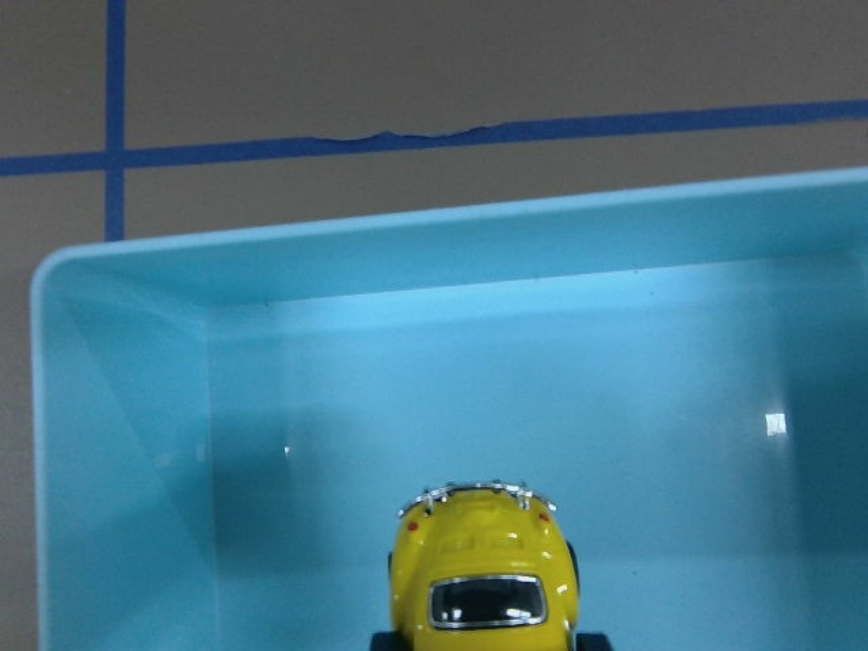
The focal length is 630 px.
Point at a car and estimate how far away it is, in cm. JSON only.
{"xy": [483, 570], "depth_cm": 13.7}
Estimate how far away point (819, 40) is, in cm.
29.2
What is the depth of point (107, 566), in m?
0.228
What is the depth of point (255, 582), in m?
0.294
